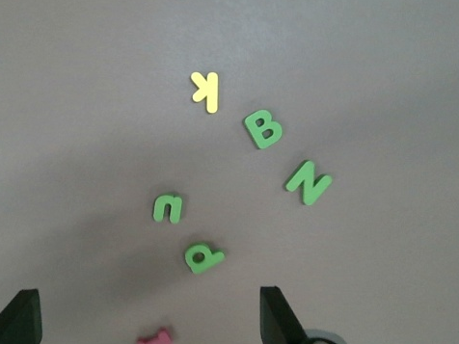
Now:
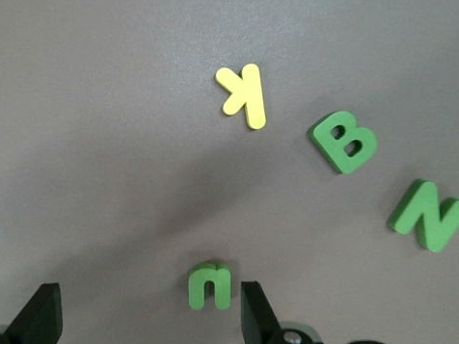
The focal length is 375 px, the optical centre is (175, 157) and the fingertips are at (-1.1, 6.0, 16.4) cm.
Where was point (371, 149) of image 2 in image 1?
[278, 136]
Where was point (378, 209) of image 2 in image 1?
[279, 174]
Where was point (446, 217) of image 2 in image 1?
[317, 184]
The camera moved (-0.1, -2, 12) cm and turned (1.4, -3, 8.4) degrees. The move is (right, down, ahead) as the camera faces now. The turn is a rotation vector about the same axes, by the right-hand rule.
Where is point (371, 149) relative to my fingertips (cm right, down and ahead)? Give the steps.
Same point in image 1: (278, 136)
Lens distortion: small
Corrected for the turn = (278, 136) rotated by (-1.4, 3, -8.4) degrees = (296, 128)
Disparity in x = 296 − 371 = -75 px
Pixels from centre = 296 − 175 = 121 px
Depth = (focal length × move right − pixels from centre × move ahead) / disparity = (375 × (-0.1) − 121 × 12) / (-75) = (-37.5 − 1452) / (-75) = -1489.5 / (-75) = 19.9 cm
Right of the camera = (x − centre x) × depth / focal length = (371 − 175) × 19.9 / 375 = 10.4 cm
Down from the camera = (y − centre y) × depth / focal length = (149 − 157) × 19.9 / 375 = -0.4 cm
Offset = (right, down, depth) − fingertips = (10.4, -0.4, 19.9) − (-1.1, 6.0, 16.4) = (11.5, -6.4, 3.5) cm
Between the fingers? no
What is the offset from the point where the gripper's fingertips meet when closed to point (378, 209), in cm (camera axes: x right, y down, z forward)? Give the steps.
Same point in image 1: (279, 174)
Lens distortion: small
Corrected for the turn = (279, 174) rotated by (-1.4, 3, -8.4) degrees = (303, 166)
Disparity in x = 303 − 378 = -75 px
Pixels from centre = 303 − 175 = 128 px
Depth = (focal length × move right − pixels from centre × move ahead) / disparity = (375 × (-0.1) − 128 × 12) / (-75) = (-37.5 − 1536) / (-75) = -1573.5 / (-75) = 21.0 cm
Right of the camera = (x − centre x) × depth / focal length = (378 − 175) × 21.0 / 375 = 11.4 cm
Down from the camera = (y − centre y) × depth / focal length = (209 − 157) × 21.0 / 375 = 2.9 cm
Offset = (right, down, depth) − fingertips = (11.4, 2.9, 21.0) − (-1.1, 6.0, 16.4) = (12.5, -3.1, 4.6) cm
Between the fingers? no
